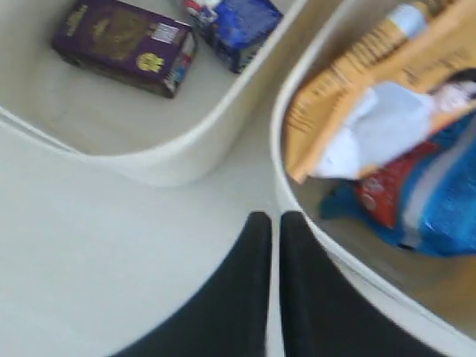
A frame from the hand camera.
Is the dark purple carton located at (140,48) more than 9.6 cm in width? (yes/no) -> no
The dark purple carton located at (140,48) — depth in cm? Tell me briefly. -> Looks like 30.4 cm.
